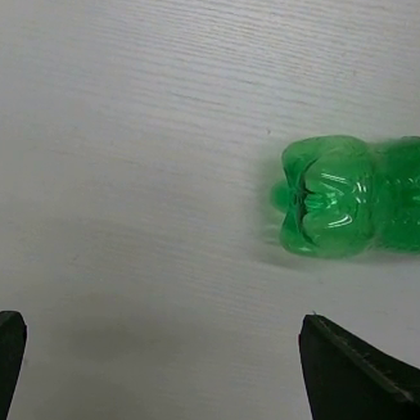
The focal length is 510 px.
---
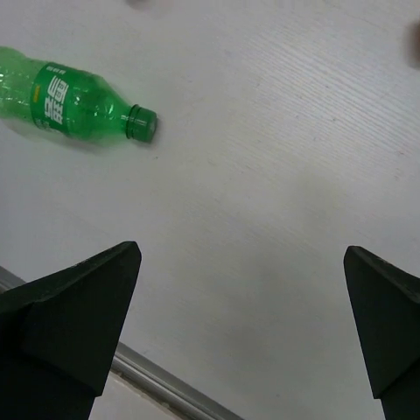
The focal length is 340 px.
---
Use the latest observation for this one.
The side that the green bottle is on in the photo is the left.
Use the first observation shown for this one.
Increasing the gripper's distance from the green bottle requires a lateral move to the left.
